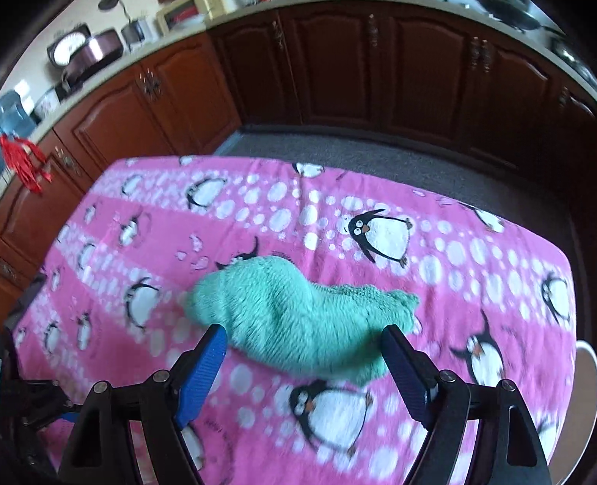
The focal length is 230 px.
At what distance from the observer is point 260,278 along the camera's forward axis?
12.2 cm

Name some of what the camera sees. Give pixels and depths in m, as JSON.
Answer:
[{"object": "teal fuzzy cloth", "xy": [291, 305], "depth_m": 0.114}]

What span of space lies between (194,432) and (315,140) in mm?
1265

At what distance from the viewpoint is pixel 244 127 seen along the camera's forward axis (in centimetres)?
127.5

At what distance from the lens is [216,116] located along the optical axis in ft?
3.515

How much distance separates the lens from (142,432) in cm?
11.2

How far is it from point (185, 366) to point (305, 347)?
58 millimetres

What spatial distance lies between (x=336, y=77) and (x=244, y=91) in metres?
0.507

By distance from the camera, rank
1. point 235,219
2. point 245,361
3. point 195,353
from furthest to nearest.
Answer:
point 235,219
point 245,361
point 195,353

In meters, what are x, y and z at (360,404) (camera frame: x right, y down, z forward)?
(0.038, 0.097, 0.113)

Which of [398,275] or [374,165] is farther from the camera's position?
[374,165]

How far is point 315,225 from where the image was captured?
0.191 meters

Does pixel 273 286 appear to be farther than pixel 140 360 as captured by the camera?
No

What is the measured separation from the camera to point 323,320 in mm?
110

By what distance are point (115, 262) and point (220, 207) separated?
0.155 metres

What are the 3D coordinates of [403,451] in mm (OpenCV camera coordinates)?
(65, 125, 89)

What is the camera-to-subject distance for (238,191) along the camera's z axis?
9.12 inches

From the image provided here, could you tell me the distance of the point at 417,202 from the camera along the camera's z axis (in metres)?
0.188
